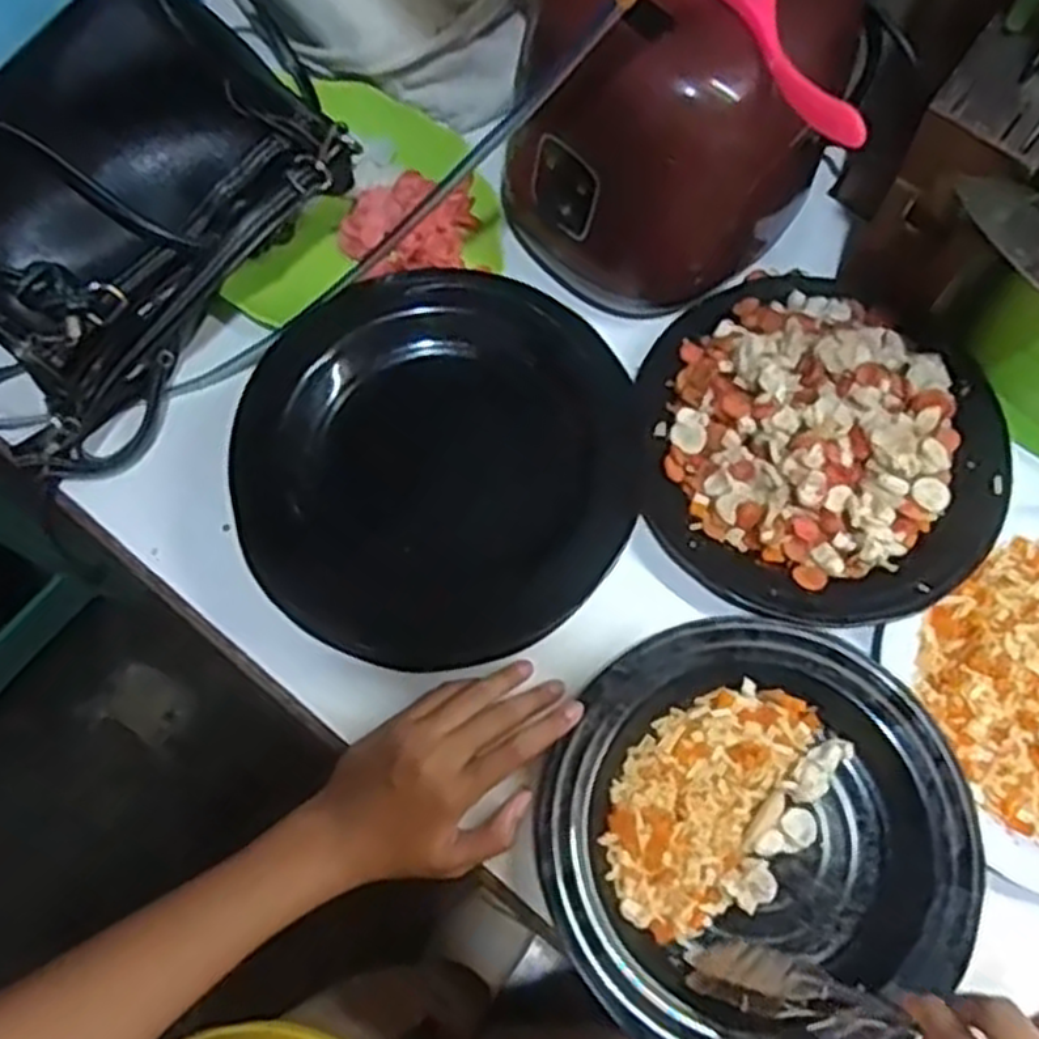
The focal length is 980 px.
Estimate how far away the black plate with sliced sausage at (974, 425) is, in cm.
58.4
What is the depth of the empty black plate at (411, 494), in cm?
55.4
